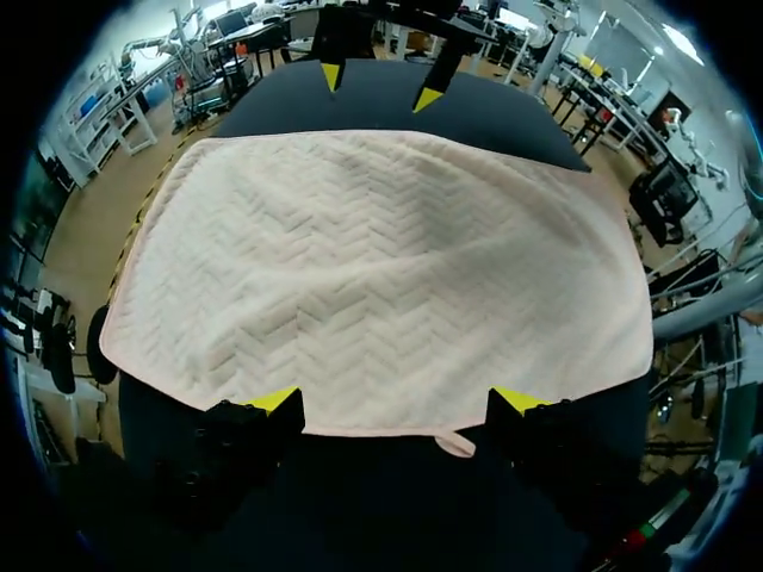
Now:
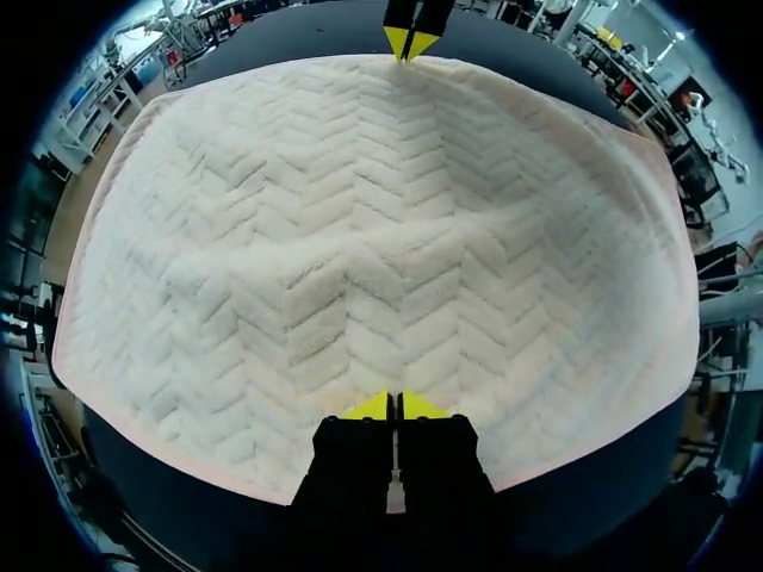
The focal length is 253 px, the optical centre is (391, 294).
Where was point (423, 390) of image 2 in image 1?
[408, 353]
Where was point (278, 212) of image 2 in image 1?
[323, 249]
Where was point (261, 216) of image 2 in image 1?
[312, 251]
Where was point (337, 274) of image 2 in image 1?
[363, 285]
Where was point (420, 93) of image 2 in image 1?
[408, 168]
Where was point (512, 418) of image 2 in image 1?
[467, 373]
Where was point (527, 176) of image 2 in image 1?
[478, 224]
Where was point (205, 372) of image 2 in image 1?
[272, 344]
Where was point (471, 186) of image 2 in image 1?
[438, 234]
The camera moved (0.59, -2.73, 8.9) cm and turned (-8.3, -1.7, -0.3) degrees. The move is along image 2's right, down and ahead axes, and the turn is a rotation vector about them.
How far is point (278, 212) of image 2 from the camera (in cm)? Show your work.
Match in image 1: (323, 249)
Lens distortion: too large to triangulate
Depth by eye ~ 11.7 cm
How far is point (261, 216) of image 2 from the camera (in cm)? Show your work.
Match in image 1: (312, 251)
Lens distortion: too large to triangulate
Depth by eye ~ 11.6 cm
